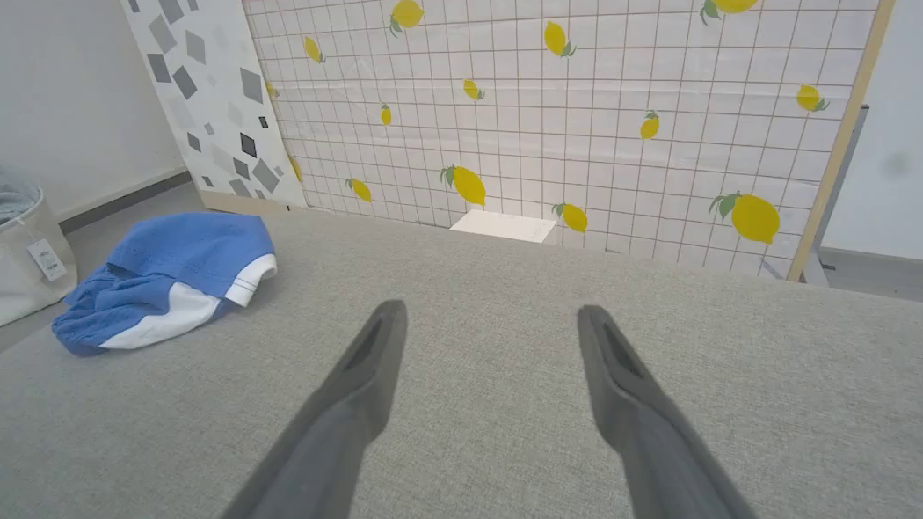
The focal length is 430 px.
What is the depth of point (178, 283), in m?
0.355
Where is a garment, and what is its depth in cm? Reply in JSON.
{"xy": [192, 259], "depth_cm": 37.5}
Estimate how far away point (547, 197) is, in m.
0.945
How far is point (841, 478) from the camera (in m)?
0.203
